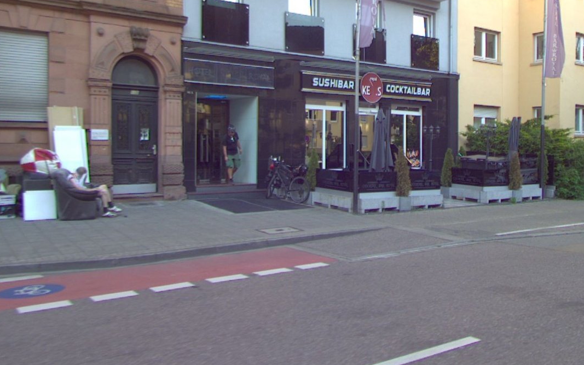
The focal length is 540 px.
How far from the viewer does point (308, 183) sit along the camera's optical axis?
14.8 meters

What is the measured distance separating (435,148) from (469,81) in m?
3.30

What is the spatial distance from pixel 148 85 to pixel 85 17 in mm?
2206

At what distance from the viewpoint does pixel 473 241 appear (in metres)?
9.66

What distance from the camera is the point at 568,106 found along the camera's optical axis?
2166 cm

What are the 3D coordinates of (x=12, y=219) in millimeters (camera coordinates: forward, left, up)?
(11531, 5640, -691)

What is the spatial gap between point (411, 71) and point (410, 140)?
4.89 metres

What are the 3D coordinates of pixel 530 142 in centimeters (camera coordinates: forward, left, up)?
(1852, -842, 137)

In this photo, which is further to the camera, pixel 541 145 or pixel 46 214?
pixel 541 145

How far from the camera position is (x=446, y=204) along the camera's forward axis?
14.7 meters

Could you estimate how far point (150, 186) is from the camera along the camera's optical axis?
1510 cm

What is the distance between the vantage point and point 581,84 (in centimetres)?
2206

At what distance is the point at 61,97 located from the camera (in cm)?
1356

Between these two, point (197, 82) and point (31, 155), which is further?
point (197, 82)

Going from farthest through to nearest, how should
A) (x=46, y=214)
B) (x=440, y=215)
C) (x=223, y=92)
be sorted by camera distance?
(x=223, y=92) → (x=440, y=215) → (x=46, y=214)

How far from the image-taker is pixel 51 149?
12.6 metres

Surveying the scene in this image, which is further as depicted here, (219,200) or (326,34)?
(326,34)

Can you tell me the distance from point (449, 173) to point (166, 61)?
911 cm

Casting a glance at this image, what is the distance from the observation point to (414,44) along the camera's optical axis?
19285 mm

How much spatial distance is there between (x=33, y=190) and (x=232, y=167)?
232 inches

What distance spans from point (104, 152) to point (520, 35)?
59.2 ft

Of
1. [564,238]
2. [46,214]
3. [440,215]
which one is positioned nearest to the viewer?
[564,238]

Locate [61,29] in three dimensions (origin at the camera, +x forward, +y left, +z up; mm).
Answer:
(13468, 5574, 3580)
